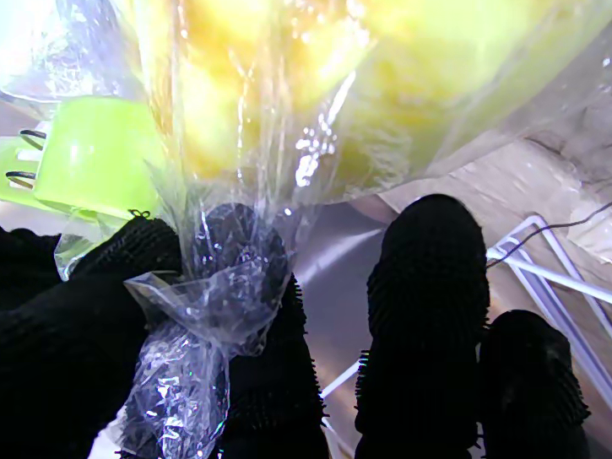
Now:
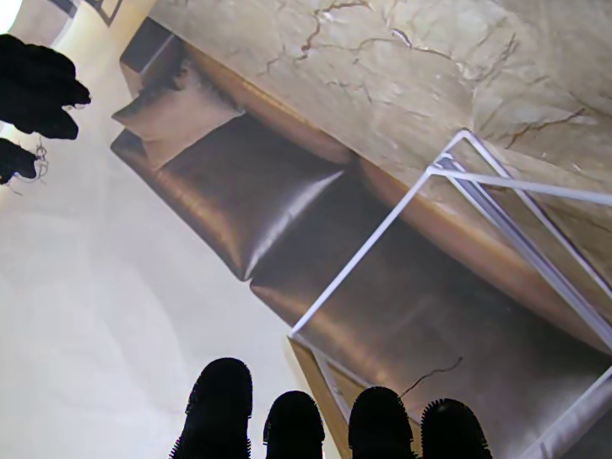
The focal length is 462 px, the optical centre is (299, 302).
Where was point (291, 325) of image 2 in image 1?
hidden
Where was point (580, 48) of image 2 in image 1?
out of view
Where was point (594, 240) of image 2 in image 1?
out of view
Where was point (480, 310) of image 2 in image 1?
hidden
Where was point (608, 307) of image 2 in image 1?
out of view
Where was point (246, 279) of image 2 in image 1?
hidden
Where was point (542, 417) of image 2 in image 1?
out of view
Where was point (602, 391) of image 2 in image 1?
out of view
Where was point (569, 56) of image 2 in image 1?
out of view
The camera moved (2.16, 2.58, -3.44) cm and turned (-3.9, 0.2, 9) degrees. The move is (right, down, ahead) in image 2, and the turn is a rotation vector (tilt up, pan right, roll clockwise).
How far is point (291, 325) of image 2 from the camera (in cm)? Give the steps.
In image 1: hidden, so can't triangulate
Depth by eye ≈ 55.9 cm
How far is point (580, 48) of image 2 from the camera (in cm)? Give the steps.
In image 1: out of view, so can't triangulate
Depth by eye ≈ 15.3 cm
